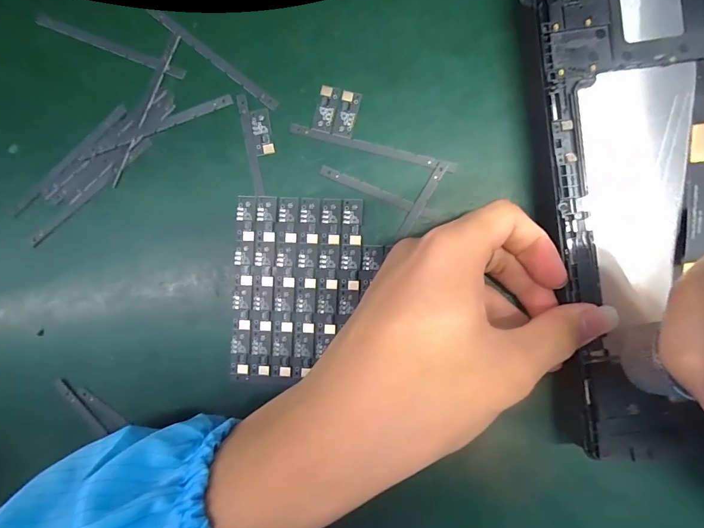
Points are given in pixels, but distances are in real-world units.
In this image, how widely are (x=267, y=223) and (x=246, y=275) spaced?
0.106ft

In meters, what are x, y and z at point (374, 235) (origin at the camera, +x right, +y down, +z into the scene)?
(0.013, -0.016, 0.207)

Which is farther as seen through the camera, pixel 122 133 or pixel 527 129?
pixel 122 133

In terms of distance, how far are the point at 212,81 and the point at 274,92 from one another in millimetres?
38

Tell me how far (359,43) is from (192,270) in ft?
0.527

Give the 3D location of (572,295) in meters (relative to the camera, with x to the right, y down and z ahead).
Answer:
(0.107, 0.015, 0.175)

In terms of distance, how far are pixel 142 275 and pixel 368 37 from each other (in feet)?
0.614

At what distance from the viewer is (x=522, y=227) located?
0.560ft

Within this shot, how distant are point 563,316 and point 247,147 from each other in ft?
0.611

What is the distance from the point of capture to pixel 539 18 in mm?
178

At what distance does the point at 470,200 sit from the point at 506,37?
0.091 meters

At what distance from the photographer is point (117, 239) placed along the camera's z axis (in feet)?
0.724

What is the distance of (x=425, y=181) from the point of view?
20.5 centimetres

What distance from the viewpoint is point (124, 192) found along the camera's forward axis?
0.222 meters

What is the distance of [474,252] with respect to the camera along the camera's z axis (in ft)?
0.483

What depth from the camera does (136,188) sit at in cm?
22.1

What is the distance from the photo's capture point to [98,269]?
0.724 ft

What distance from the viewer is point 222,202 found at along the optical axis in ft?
0.701

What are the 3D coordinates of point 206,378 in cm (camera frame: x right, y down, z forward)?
(-8.4, 6.6, 21.5)
